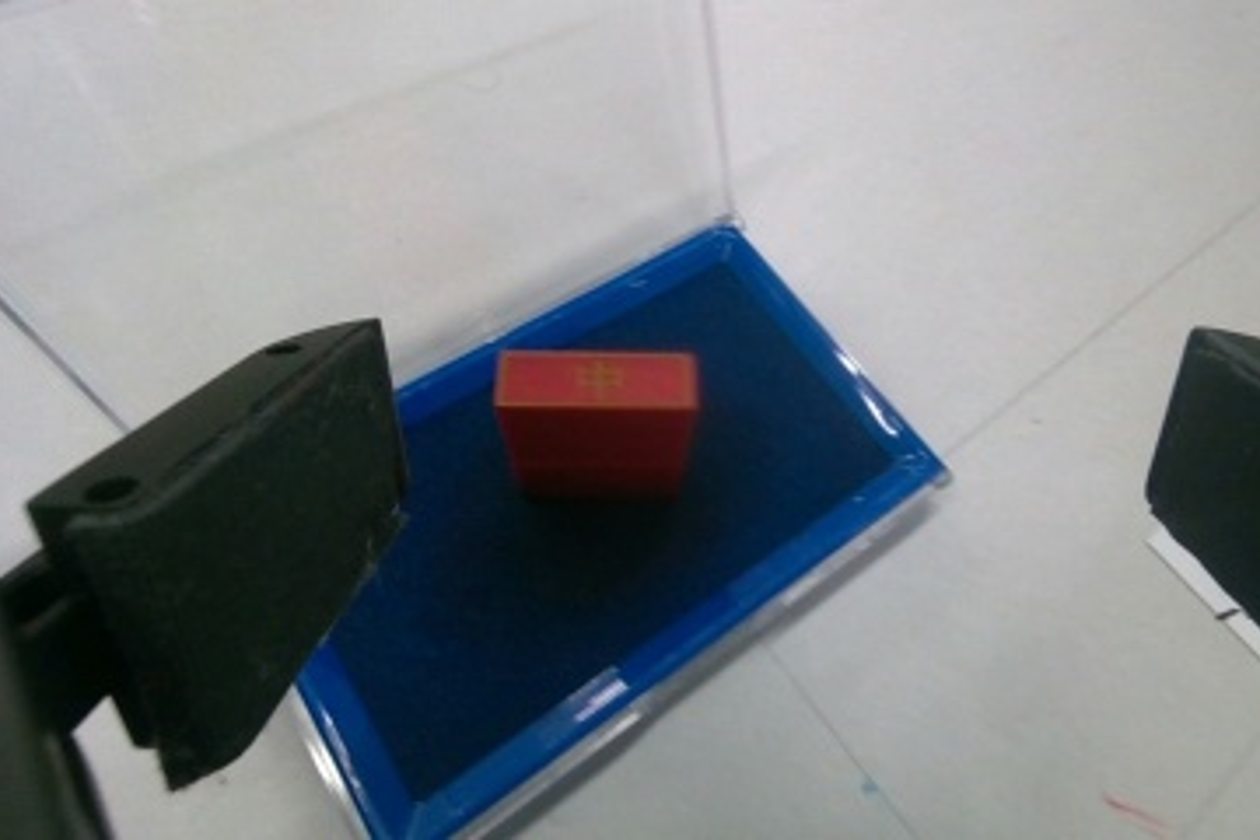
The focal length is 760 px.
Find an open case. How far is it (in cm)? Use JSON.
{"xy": [894, 460], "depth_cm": 17.1}
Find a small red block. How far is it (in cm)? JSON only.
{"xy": [600, 421], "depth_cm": 13.0}
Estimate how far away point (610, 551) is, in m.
0.15
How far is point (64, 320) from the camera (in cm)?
17.7
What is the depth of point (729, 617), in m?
0.15
